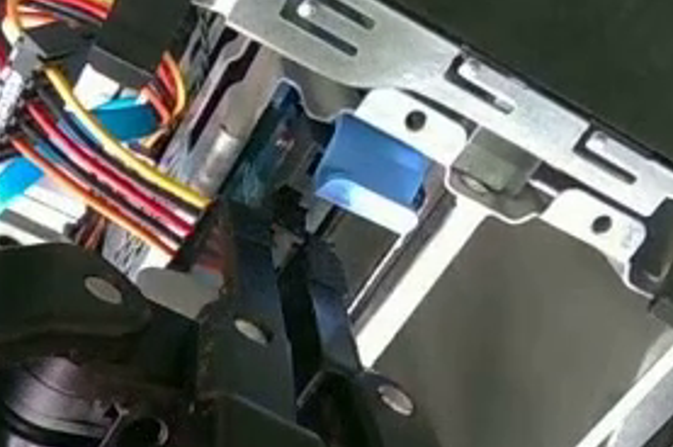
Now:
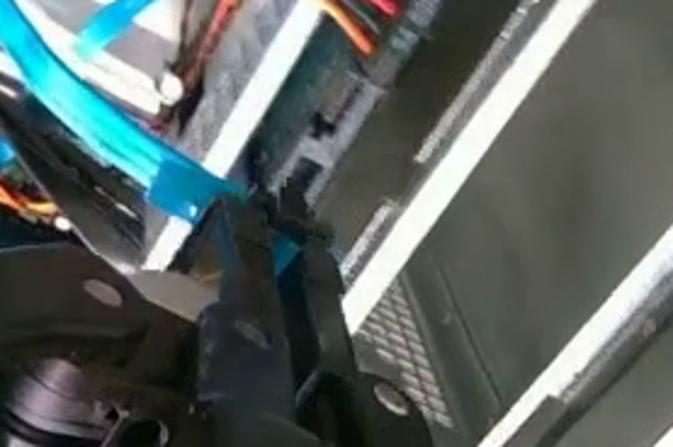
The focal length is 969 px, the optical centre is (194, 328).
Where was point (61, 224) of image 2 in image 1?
out of view
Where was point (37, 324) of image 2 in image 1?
on the gripper
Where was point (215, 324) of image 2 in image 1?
on the gripper
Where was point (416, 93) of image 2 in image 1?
hidden
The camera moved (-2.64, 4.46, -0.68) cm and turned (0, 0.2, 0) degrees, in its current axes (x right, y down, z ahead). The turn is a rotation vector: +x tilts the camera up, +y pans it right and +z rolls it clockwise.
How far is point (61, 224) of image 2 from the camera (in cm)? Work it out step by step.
Same point in image 1: out of view, so can't triangulate
Depth by eye ≈ 33.1 cm
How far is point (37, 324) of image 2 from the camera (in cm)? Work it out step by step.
Same point in image 1: it moves with the camera, so can't triangulate
Depth by eye ≈ 10.0 cm
